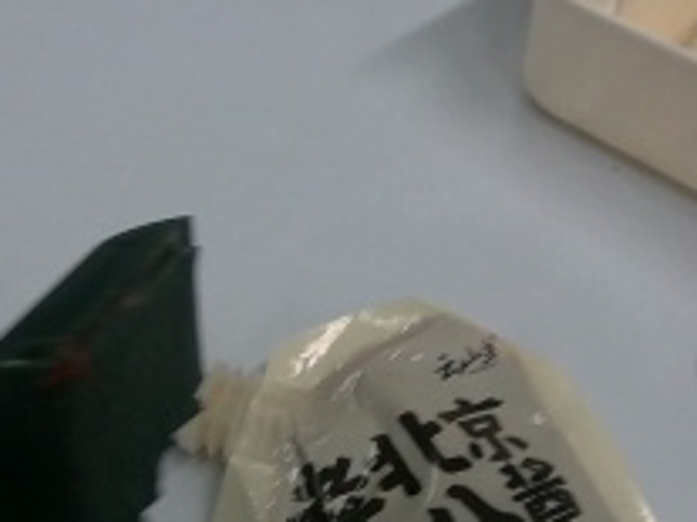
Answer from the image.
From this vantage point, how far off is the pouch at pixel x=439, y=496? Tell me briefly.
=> Looks like 14.7cm.
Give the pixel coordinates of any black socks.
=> The camera can't see the black socks from here.
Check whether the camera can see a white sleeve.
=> nope
